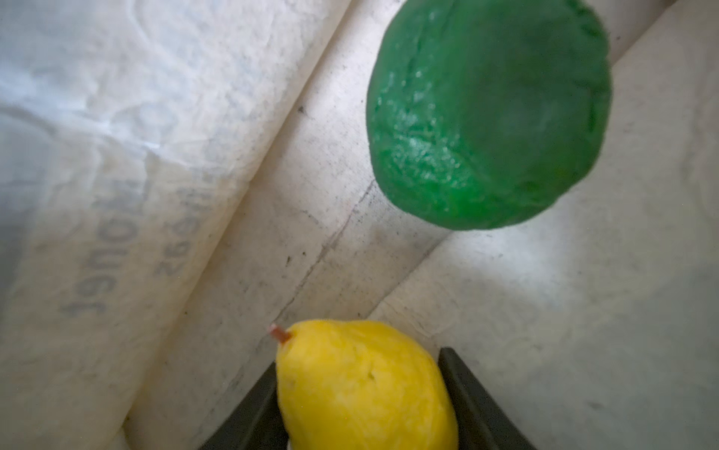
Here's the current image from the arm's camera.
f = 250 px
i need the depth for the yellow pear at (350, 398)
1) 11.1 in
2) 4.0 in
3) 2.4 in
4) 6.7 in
3
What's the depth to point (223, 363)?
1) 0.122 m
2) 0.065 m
1
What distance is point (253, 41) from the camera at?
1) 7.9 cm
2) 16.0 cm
1
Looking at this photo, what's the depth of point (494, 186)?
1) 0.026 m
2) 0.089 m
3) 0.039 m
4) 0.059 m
4
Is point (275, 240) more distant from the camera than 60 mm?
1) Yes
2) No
1
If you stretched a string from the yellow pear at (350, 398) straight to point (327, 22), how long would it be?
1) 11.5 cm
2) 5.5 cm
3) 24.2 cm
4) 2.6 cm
1
